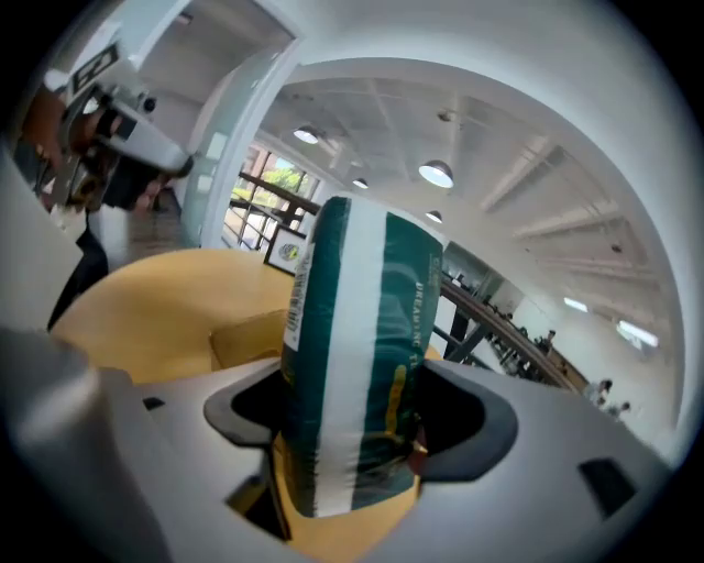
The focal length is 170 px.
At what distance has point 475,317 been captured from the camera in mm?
619

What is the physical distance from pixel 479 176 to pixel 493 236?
2198 millimetres

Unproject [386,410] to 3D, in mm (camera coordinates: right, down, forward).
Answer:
(18, 70, 73)

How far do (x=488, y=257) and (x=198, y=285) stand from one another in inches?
246.37

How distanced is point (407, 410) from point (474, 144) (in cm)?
397.2

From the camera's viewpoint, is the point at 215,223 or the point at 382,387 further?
the point at 215,223

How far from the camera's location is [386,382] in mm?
74

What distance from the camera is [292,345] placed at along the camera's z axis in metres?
0.073

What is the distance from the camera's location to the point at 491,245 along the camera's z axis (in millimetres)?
4273

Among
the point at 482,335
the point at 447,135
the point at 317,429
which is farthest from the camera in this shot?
the point at 447,135

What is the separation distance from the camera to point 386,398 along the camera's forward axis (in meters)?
0.073

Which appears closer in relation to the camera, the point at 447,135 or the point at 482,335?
the point at 482,335

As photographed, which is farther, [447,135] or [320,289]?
[447,135]

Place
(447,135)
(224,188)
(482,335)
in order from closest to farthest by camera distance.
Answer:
(482,335) < (224,188) < (447,135)

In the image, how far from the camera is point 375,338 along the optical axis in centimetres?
7.3

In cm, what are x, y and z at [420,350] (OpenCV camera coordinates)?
(3.8, 3.9, 8.4)

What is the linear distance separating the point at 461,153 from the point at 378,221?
13.932 ft

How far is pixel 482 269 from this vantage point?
4.706 meters

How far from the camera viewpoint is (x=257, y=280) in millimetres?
425

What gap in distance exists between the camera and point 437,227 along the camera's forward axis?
16.304 feet

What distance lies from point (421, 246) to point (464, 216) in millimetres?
5980

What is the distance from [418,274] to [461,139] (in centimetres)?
391.3

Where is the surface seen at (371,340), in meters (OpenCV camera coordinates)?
(0.009, 0.028, 0.073)
